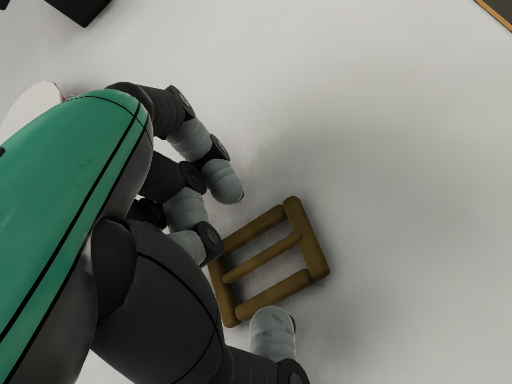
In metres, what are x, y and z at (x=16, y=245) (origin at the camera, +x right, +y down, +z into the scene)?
(-0.041, 0.009, 0.080)

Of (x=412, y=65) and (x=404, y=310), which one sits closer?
(x=404, y=310)

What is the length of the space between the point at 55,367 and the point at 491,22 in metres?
0.18

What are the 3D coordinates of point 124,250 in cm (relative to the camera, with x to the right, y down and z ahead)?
(-2.7, 1.2, 9.7)

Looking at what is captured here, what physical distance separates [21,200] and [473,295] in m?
0.13

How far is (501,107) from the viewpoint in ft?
0.53

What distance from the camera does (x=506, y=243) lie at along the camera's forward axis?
147 mm

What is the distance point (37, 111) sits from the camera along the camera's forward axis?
30.0cm

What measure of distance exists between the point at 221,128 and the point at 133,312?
149 mm

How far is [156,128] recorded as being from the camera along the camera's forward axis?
0.502 ft

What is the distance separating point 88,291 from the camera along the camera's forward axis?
88 mm

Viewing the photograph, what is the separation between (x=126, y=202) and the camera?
11.0 centimetres

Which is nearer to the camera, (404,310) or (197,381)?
(197,381)

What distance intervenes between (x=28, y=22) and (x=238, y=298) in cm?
34.2

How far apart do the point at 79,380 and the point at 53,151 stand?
17.3 cm

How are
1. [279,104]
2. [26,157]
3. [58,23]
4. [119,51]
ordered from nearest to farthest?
1. [26,157]
2. [279,104]
3. [119,51]
4. [58,23]

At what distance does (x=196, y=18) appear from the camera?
27.4cm

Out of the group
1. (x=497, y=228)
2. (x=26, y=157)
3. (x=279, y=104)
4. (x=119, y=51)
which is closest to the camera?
(x=26, y=157)

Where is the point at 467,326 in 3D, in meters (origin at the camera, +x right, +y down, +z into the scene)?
(0.065, 0.042, 0.146)

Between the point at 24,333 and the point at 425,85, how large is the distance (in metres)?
0.16

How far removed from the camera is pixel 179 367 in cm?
10.9

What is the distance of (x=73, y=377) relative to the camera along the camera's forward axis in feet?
0.27

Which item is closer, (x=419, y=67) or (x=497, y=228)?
(x=497, y=228)
